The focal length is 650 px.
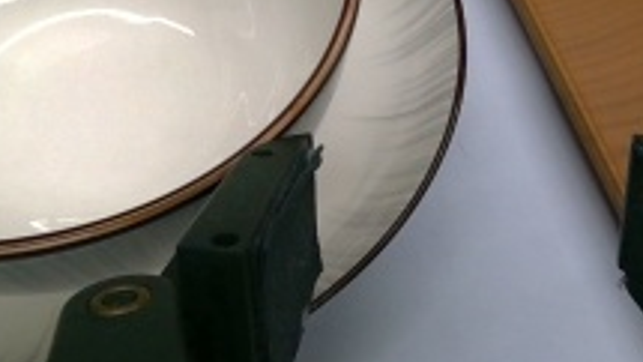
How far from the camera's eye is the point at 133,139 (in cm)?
17.0

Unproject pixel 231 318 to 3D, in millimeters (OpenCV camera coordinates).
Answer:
(-10, 16, 76)

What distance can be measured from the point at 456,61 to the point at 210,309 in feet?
0.339

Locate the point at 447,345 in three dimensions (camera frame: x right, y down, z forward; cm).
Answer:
(3.0, 4.0, 15.3)

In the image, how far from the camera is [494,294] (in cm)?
15.9

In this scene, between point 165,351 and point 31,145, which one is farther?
point 31,145

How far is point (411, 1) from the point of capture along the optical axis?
179 mm

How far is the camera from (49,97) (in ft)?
0.567

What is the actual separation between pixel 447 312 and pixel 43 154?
4.12 inches

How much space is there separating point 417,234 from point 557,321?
4.2 cm

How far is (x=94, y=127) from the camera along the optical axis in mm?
171

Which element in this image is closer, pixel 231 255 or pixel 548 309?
pixel 231 255

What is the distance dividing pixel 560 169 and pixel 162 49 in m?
0.112

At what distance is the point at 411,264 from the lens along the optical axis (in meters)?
0.161

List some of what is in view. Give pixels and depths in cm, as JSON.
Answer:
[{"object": "plate", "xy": [399, 109], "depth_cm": 16.9}]

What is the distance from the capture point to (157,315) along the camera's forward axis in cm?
7.2

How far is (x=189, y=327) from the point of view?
0.253ft

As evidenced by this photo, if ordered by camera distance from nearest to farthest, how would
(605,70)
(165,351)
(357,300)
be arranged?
(165,351) → (357,300) → (605,70)
